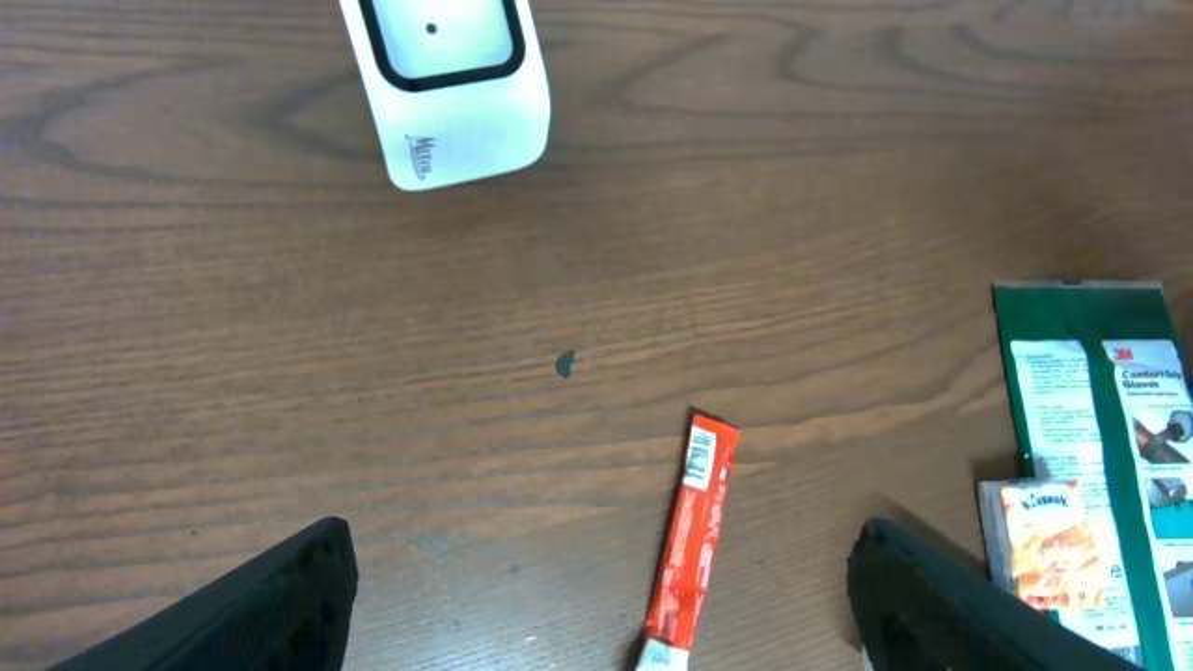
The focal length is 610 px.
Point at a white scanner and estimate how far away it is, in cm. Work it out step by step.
Position in the image: (450, 54)
Edge pixels: (368, 99), (540, 59)
Apparent size = √((540 − 368)² + (99 − 59)²) = 177 px
Actual size ≈ 8.6 cm
Depth = focal length × actual size / apparent size = 610 × 8.6 / 177 = 29.6 cm
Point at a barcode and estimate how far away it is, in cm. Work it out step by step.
Position in the image: (701, 440)
Edge pixels: (695, 488), (704, 431)
Apparent size = √((704 − 695)² + (488 − 431)²) = 58 px
Actual size ≈ 3.2 cm
Depth = focal length × actual size / apparent size = 610 × 3.2 / 58 = 33.7 cm
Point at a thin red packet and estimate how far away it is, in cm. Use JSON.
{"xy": [694, 534], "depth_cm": 33.2}
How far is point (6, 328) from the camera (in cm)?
28.4
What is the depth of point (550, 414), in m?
0.336
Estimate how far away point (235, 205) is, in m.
0.319
